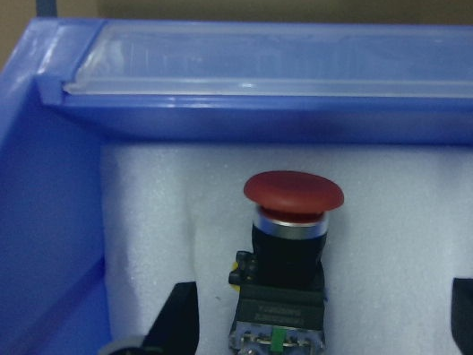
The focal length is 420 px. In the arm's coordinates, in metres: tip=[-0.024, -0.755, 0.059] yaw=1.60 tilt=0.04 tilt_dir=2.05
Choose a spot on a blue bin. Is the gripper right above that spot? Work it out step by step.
Blue bin: pixel (86, 83)
Where the gripper would land: (321, 290)
Gap right in the picture ≈ -0.079 m
Gap up in the picture ≈ 0.079 m
Picture right, in the arm's axes = (cos(yaw), sin(yaw)) = (cos(1.60), sin(1.60)) = (-0.029, 1.000)
Picture up, in the arm's axes = (-sin(yaw), cos(yaw)) = (-1.000, -0.029)
Move = gap right × picture right + gap up × picture up = -0.079 × (-0.029, 1.000) + 0.079 × (-1.000, -0.029) = (-0.077, -0.081) m
Target = tip + move = (-0.024, -0.755) + (-0.077, -0.081) = (-0.101, -0.836) m
Length of the move = √((-0.077)² + (-0.081)²) = 0.112 m
Lined up (within 0.02 m)? 0.112 ≥ 0.02, so no
